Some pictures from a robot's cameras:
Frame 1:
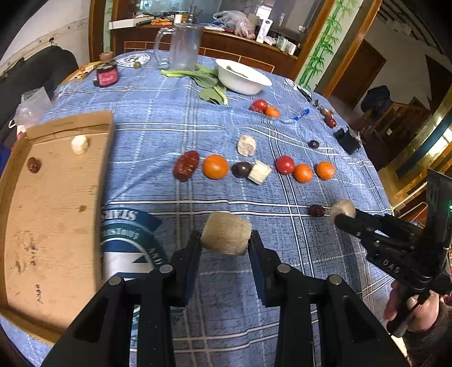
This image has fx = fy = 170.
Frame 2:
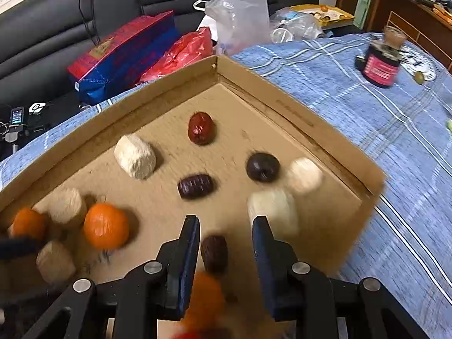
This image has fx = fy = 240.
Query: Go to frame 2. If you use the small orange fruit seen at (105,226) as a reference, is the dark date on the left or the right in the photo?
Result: right
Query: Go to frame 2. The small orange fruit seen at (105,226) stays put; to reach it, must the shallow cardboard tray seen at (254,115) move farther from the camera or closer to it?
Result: closer
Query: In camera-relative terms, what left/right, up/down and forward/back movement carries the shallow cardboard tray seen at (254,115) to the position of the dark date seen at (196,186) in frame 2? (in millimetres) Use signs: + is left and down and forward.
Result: (50, 62, -61)
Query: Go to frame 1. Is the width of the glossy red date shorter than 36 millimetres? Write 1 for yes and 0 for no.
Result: 1
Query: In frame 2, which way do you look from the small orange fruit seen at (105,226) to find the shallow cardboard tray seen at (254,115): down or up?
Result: up
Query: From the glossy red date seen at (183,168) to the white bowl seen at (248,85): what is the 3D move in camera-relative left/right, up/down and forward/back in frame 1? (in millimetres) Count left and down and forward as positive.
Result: (-102, -214, 145)
